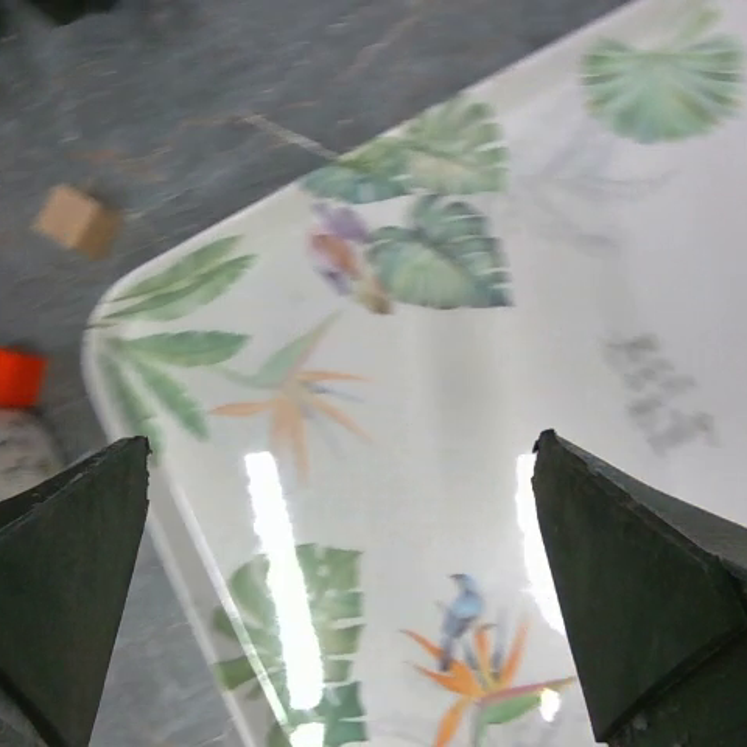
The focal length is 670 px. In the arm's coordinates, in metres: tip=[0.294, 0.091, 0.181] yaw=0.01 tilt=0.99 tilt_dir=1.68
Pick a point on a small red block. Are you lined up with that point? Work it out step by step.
Small red block: at (3, 372)
Where the gripper would land if lowered straight down: (398, 444)
Error right in the picture ≈ -0.188 m
Error up in the picture ≈ 0.034 m
Picture right, in the arm's axes = (cos(yaw), sin(yaw)) = (cos(0.01), sin(0.01)) = (1.000, 0.010)
Picture up, in the arm's axes = (-sin(yaw), cos(yaw)) = (-0.010, 1.000)
Move = error right × picture right + error up × picture up = -0.188 × (1.000, 0.010) + 0.034 × (-0.010, 1.000) = (-0.188, 0.032) m
Target = tip + move = (0.294, 0.091) + (-0.188, 0.032) = (0.106, 0.123) m
Distance to move = √((-0.188)² + 0.032²) = 0.191 m
Lined up (within 0.02 m)? 0.191 ≥ 0.02, so no
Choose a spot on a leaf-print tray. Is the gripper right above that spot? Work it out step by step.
Leaf-print tray: at (623, 257)
Where the gripper would land if lowered straight down: (398, 444)
Error right in the picture ≈ 0.103 m
Error up in the picture ≈ 0.084 m
Picture right, in the arm's axes = (cos(yaw), sin(yaw)) = (cos(0.01), sin(0.01)) = (1.000, 0.010)
Picture up, in the arm's axes = (-sin(yaw), cos(yaw)) = (-0.010, 1.000)
Move = error right × picture right + error up × picture up = 0.103 × (1.000, 0.010) + 0.084 × (-0.010, 1.000) = (0.102, 0.085) m
Target = tip + move = (0.294, 0.091) + (0.102, 0.085) = (0.396, 0.176) m
Distance to move = √(0.102² + 0.085²) = 0.133 m
Lined up (within 0.02 m)? 0.133 ≥ 0.02, so no
